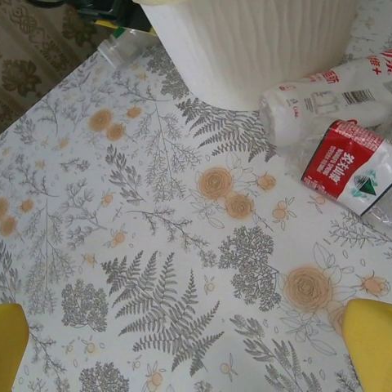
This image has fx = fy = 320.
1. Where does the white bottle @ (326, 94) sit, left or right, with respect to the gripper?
right
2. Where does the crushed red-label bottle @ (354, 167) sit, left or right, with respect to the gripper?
right
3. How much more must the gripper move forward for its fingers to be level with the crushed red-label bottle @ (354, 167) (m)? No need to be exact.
~0.18 m
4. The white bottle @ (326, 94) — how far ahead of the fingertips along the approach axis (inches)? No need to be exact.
~10 in
